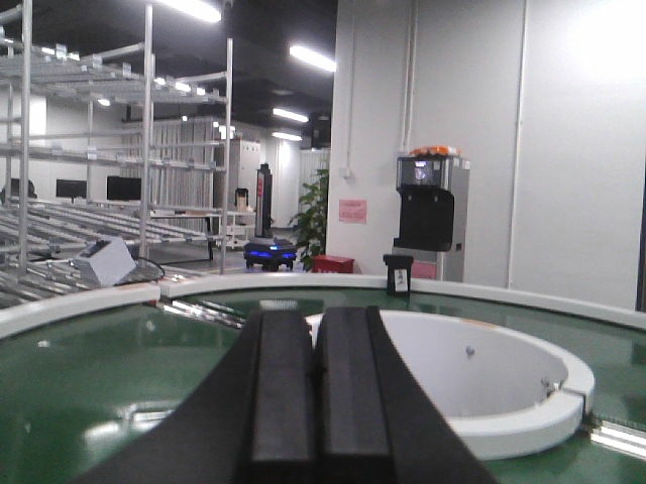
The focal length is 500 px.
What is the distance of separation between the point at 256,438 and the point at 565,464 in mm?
662

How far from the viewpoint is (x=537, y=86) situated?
3377 mm

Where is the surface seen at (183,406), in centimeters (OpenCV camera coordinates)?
(-2.2, 3.2, 8.7)

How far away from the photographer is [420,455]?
7.5 cm

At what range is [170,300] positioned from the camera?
4.304ft

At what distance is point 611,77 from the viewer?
312.7 centimetres

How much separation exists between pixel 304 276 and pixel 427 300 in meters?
0.40

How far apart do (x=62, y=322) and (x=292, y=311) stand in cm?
111.9

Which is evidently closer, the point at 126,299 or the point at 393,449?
the point at 393,449

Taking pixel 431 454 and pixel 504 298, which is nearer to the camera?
pixel 431 454

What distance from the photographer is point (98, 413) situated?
667 mm

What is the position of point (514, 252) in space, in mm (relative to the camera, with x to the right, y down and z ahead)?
(1423, 209, 3510)

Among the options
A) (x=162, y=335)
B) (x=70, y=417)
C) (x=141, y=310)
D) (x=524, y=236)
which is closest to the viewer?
(x=70, y=417)

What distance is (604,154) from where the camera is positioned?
317.8 cm

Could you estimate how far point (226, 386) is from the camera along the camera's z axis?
0.09 meters

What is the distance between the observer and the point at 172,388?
29.94 inches

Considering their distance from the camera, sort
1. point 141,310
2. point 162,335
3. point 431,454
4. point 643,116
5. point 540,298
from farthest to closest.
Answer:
point 643,116 > point 540,298 > point 141,310 > point 162,335 > point 431,454

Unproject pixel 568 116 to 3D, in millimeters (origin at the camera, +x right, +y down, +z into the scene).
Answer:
(1685, -701, 3279)

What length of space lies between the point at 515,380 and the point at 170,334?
70.7 centimetres

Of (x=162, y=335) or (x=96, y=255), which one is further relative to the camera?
(x=96, y=255)

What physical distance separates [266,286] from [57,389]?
864mm

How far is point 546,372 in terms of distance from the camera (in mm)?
923

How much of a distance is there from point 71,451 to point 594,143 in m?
3.44
